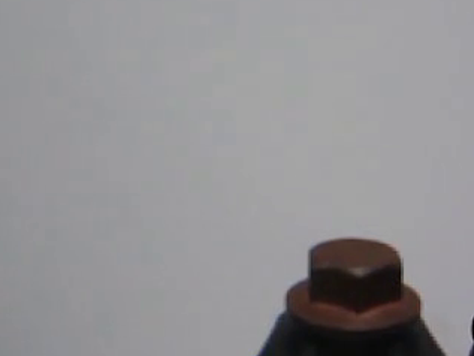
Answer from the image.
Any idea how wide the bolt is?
1.3 centimeters
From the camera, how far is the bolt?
10.2 centimeters
